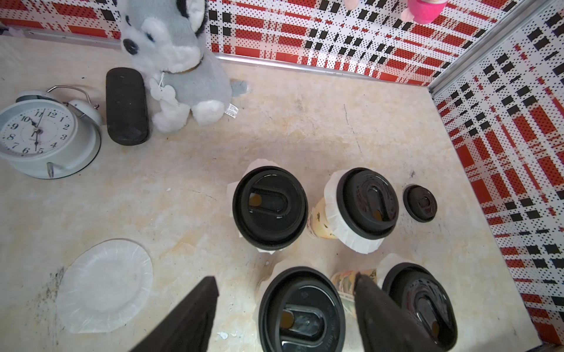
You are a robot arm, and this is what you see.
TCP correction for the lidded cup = 1.7 cm to the right; 10.4 cm down
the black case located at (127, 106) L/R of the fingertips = left
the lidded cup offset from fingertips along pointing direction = 4.9 cm
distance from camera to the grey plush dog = 29.4 cm
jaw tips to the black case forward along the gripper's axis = 31.9 cm
